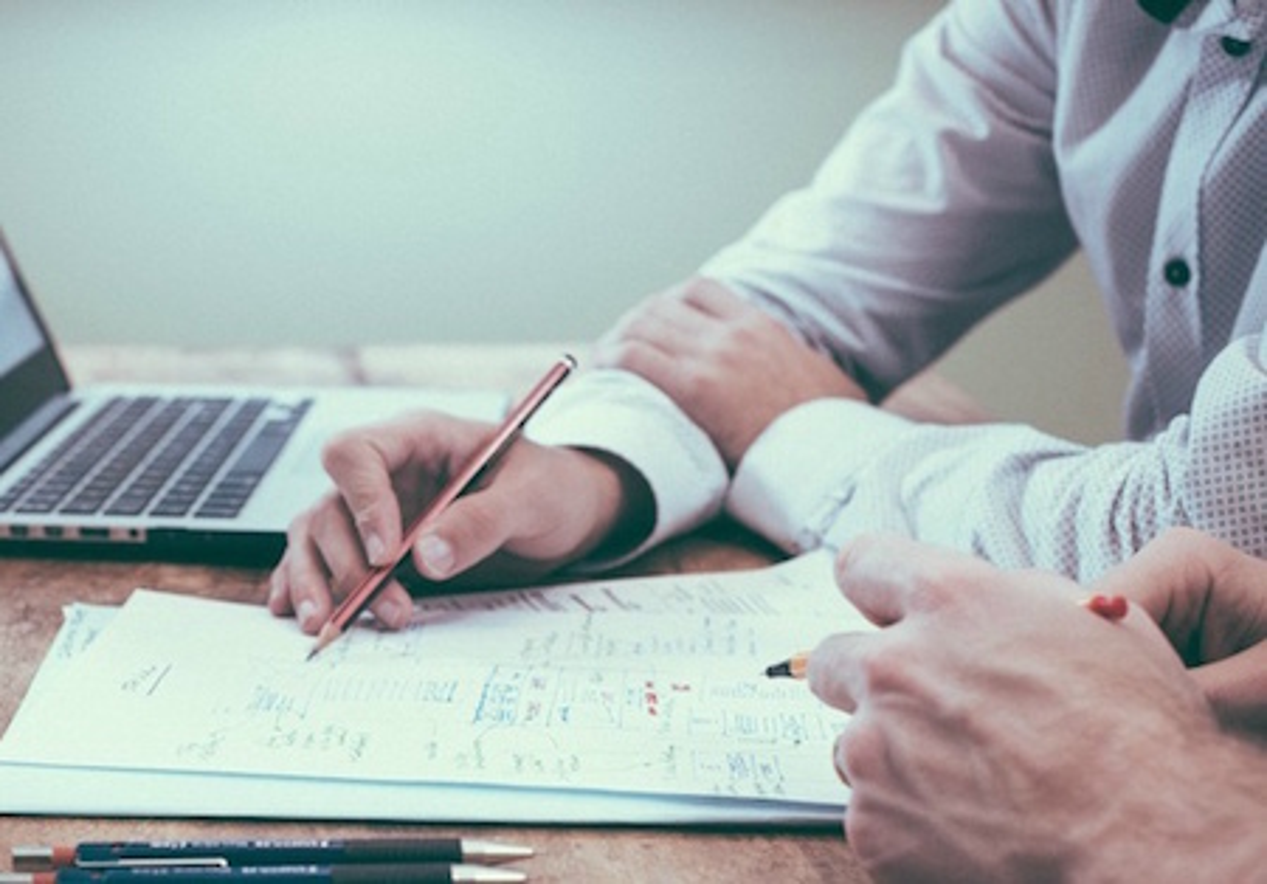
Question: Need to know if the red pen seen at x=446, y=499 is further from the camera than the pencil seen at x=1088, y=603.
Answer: yes

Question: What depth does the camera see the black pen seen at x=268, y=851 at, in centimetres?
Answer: 64.9 centimeters

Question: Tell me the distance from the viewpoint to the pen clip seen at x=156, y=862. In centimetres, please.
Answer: 64.5 centimeters

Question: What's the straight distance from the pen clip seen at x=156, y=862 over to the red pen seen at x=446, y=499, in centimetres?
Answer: 23.1 centimeters

